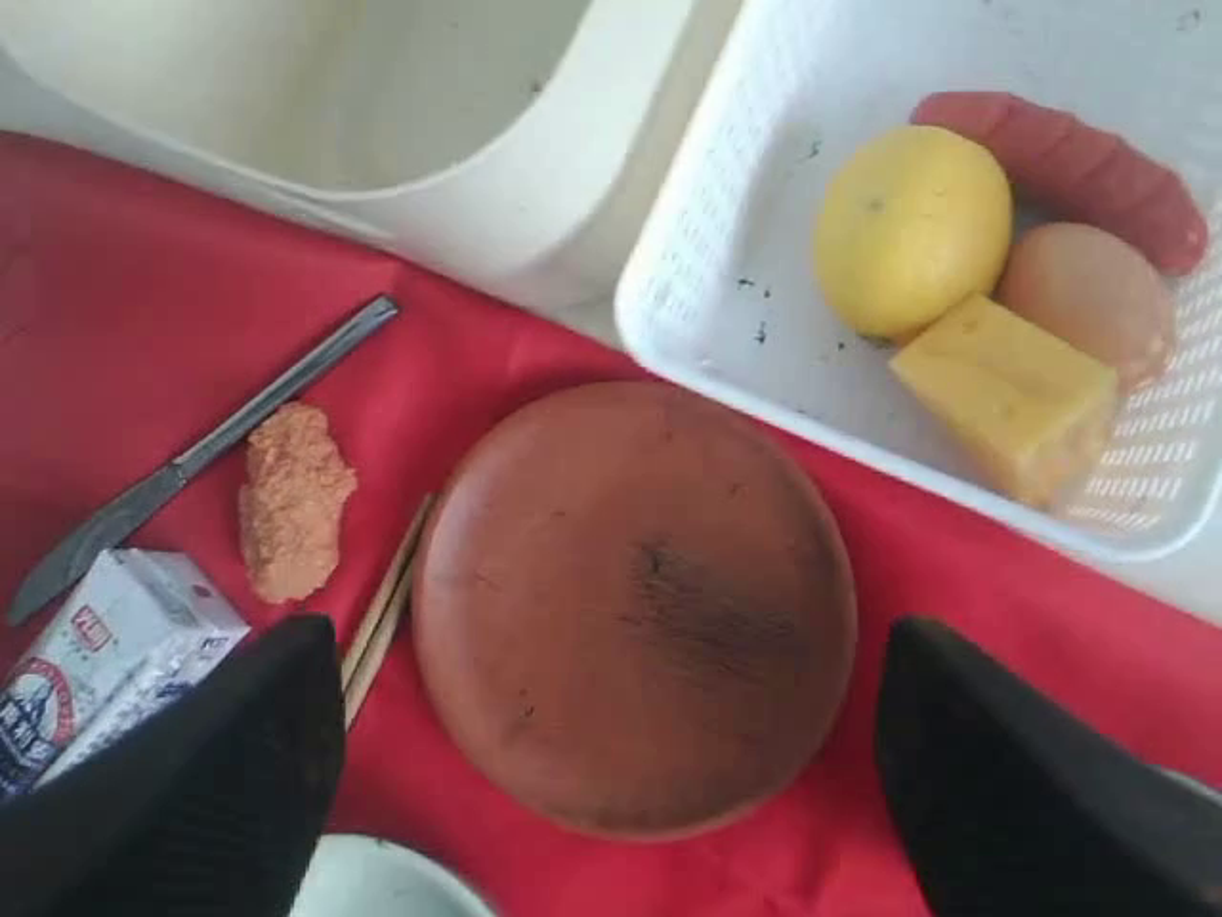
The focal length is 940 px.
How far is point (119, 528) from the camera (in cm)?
38.0
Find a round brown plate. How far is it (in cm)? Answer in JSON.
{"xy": [632, 600], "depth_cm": 31.9}
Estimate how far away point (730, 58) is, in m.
0.252
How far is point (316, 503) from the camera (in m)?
0.340
